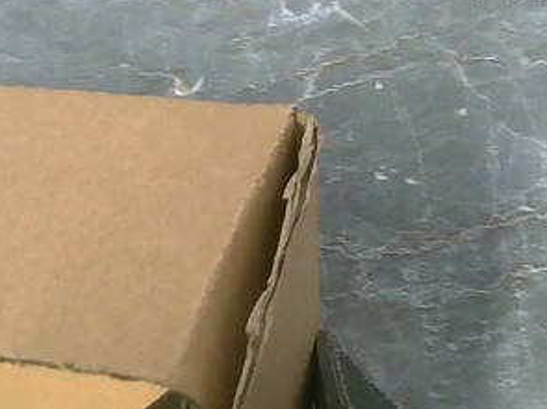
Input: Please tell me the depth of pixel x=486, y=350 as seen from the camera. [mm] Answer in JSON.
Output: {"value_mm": 227}
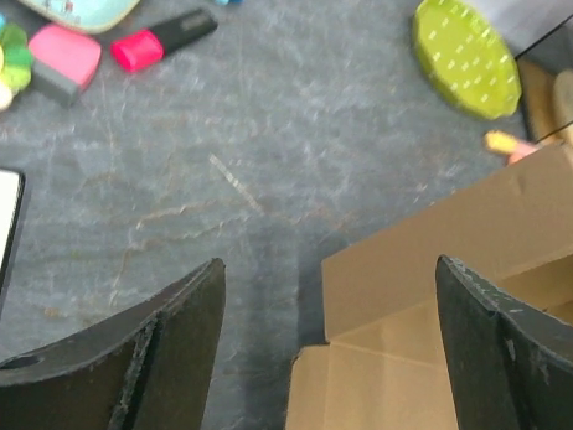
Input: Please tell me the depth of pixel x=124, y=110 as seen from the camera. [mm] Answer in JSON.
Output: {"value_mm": 393}
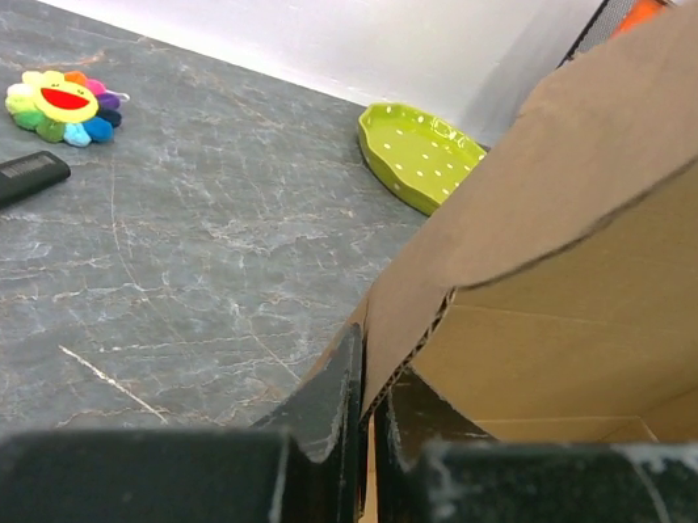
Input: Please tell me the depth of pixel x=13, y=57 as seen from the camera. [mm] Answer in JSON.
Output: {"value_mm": 414}
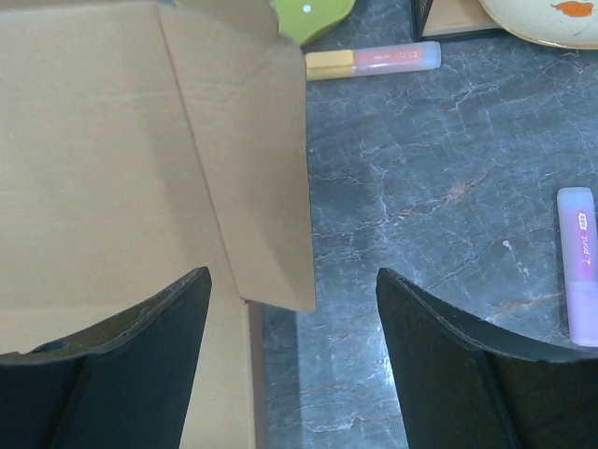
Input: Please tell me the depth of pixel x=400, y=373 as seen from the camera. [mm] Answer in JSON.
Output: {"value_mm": 117}
